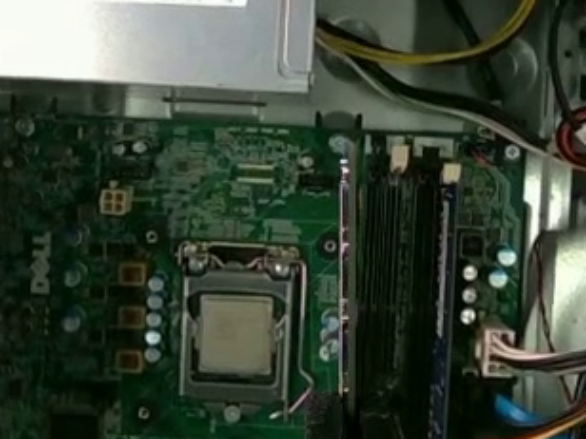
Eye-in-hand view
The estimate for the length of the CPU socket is 6.5 centimeters.
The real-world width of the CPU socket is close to 4.5 centimeters.
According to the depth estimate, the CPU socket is 31.0 centimeters from the camera.
